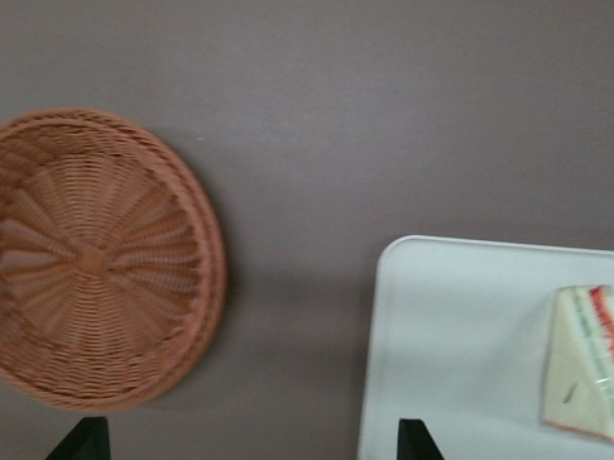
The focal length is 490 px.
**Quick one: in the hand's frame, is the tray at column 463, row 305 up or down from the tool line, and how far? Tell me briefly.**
It's 3.9 cm down.

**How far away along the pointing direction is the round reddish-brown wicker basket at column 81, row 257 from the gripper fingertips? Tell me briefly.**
35.1 cm more.

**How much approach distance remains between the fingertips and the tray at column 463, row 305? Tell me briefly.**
Something like 32.1 cm.

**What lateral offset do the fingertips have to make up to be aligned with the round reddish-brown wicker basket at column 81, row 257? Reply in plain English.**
Roughly 20.7 cm to the left for the round reddish-brown wicker basket at column 81, row 257.

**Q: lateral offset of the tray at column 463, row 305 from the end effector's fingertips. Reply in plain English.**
Roughly 18.2 cm to the right for the tray at column 463, row 305.

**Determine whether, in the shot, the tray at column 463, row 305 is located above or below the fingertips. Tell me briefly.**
In the shot, the tray at column 463, row 305 is above the fingertips.

